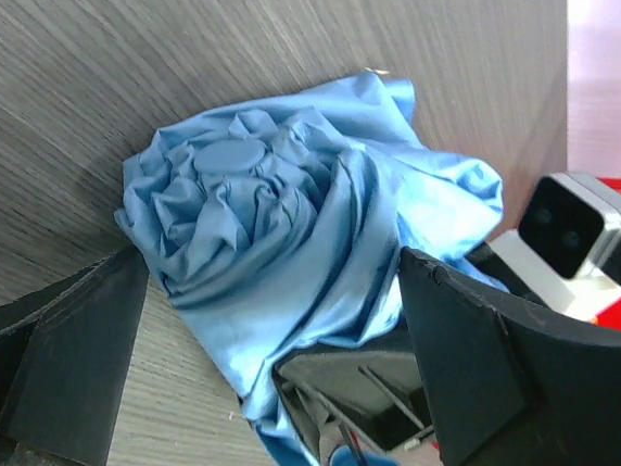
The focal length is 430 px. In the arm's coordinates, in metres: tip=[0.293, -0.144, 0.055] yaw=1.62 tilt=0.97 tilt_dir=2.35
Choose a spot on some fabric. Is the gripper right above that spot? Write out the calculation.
Fabric: pixel (271, 210)
Spot straight below the gripper: (273, 259)
Error right in the image: about -0.005 m
Error up in the image: about 0.020 m
Image right, in the arm's axes = (cos(yaw), sin(yaw)) = (cos(1.62), sin(1.62)) = (-0.049, 0.999)
Image up, in the arm's axes = (-sin(yaw), cos(yaw)) = (-0.999, -0.049)
Move = error right * image right + error up * image up = -0.005 * (-0.049, 0.999) + 0.020 * (-0.999, -0.049) = (-0.020, -0.006) m
New position = tip + move = (0.293, -0.144) + (-0.020, -0.006) = (0.273, -0.150) m
Distance to move = sqrt((-0.020)^2 + (-0.006)^2) = 0.021 m
Lined up (within 0.02 m)? 0.021 >= 0.02, so no
